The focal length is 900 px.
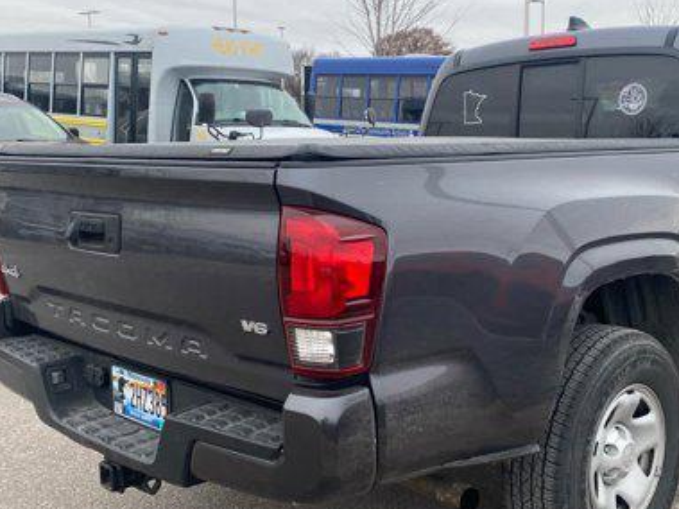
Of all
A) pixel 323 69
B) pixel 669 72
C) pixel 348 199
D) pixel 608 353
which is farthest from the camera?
pixel 323 69

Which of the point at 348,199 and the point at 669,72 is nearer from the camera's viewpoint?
the point at 348,199

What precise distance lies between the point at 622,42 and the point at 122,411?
105 inches

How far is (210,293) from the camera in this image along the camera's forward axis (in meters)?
2.53

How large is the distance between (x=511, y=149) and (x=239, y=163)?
84cm

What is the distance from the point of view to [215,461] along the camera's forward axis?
249 centimetres

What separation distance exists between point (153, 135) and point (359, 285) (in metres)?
12.3

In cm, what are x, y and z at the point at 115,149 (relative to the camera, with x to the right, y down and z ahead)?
(-69, -33, 288)

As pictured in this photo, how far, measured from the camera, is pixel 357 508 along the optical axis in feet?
12.0

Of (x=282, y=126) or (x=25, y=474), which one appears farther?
(x=282, y=126)

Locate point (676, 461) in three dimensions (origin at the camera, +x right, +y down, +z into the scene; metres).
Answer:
(1.21, 0.74, 3.13)

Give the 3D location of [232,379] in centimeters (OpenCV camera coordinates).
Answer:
(-30, 35, 258)

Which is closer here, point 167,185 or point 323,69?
point 167,185

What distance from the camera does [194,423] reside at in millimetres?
2542

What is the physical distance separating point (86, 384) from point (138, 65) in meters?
12.2

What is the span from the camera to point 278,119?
44.1 feet

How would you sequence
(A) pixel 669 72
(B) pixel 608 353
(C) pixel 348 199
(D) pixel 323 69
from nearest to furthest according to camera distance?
(C) pixel 348 199 < (B) pixel 608 353 < (A) pixel 669 72 < (D) pixel 323 69

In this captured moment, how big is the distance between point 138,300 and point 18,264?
2.73 feet

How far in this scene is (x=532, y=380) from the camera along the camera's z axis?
8.52 feet

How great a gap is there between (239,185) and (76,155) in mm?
891

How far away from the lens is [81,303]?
10.2ft

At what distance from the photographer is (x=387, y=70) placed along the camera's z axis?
68.6ft

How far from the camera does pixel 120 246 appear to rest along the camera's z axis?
2812 millimetres
